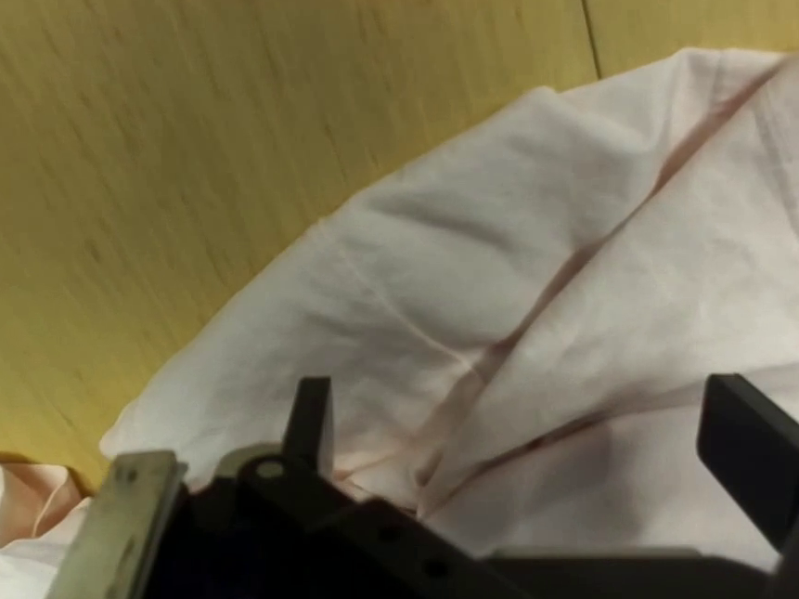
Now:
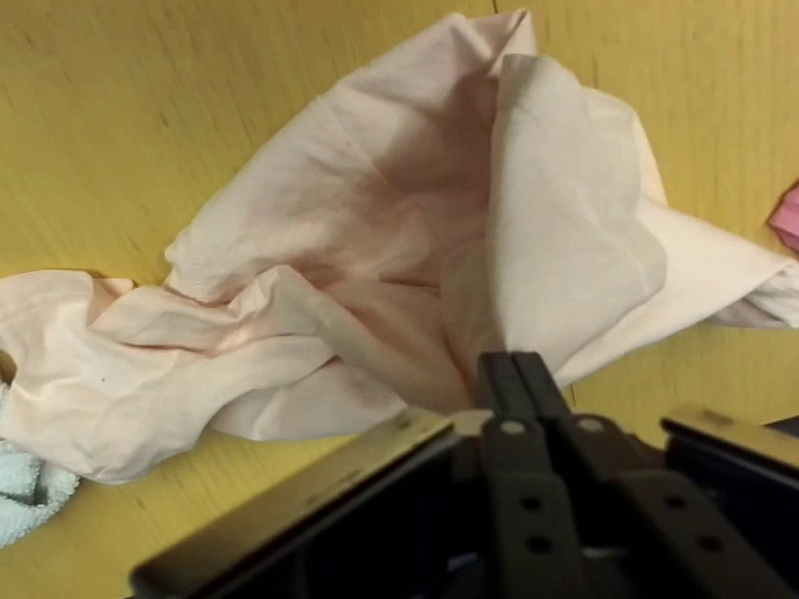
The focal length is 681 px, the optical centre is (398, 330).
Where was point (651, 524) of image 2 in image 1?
on the gripper
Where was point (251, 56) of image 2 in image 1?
[218, 160]
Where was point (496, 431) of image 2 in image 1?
on the gripper
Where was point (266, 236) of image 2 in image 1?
[242, 425]
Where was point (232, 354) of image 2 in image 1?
hidden
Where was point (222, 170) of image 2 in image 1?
[184, 322]
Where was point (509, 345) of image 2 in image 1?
moved
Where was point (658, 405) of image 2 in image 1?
out of view
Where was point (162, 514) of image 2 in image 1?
out of view
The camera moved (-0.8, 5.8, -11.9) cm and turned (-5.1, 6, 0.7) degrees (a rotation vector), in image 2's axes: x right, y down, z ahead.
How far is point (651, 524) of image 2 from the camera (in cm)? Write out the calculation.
In image 1: it moves with the camera, so can't triangulate
Depth ≈ 9.3 cm
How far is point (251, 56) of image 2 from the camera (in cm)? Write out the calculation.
In image 1: (218, 160)
Lens distortion: small
Without the rotation = (218, 160) rotated by (5.1, -6, -0.7) degrees = (130, 89)
Shift in x = 130 − 251 = -121 px
Pixels from centre = 130 − 398 = -268 px
Depth = (focal length × move right − pixels from centre × move ahead) / shift = (681 × (-0.8) − (-268) × (-11.9)) / (-121) = (-544.8 − 3189.2) / (-121) = -3734 / (-121) = 30.9 cm
